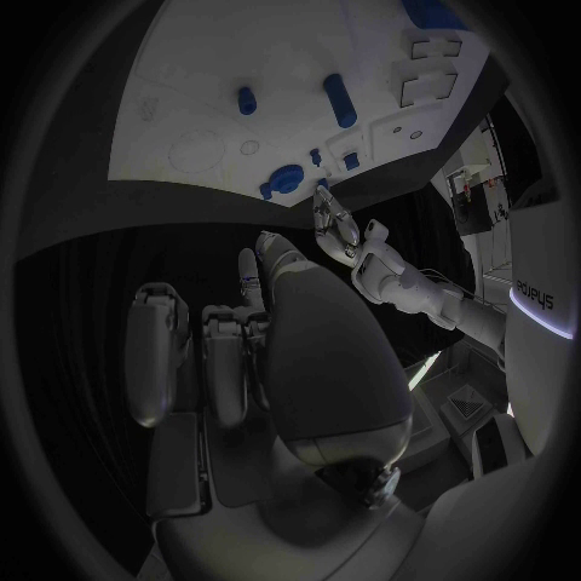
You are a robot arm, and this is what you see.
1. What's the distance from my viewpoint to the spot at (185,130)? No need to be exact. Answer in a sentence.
In this image, the depth of the spot at (185,130) is roughly 11 centimetres.
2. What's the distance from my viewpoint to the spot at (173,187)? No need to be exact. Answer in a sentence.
In this image, the depth of the spot at (173,187) is roughly 18 centimetres.
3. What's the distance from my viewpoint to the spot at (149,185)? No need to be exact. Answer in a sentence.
In this image, the depth of the spot at (149,185) is roughly 15 centimetres.
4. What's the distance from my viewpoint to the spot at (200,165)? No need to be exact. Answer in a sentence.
In this image, the depth of the spot at (200,165) is roughly 16 centimetres.
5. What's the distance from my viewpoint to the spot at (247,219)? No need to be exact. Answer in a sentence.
In this image, the depth of the spot at (247,219) is roughly 43 centimetres.
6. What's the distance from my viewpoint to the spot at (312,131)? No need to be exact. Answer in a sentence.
In this image, the depth of the spot at (312,131) is roughly 17 centimetres.
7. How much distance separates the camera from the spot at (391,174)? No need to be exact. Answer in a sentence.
Judging by eye, the spot at (391,174) is 35 centimetres from the camera.
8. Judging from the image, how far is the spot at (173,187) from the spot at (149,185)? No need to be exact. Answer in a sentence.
The distance separating the spot at (173,187) and the spot at (149,185) is roughly 3 centimetres.
